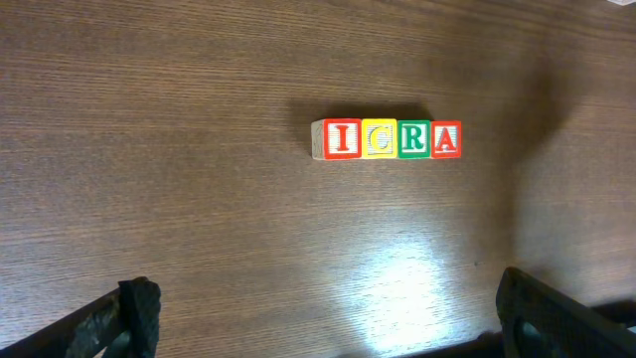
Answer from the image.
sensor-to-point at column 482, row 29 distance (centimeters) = 30
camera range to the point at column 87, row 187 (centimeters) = 22
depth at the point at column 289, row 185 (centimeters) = 26
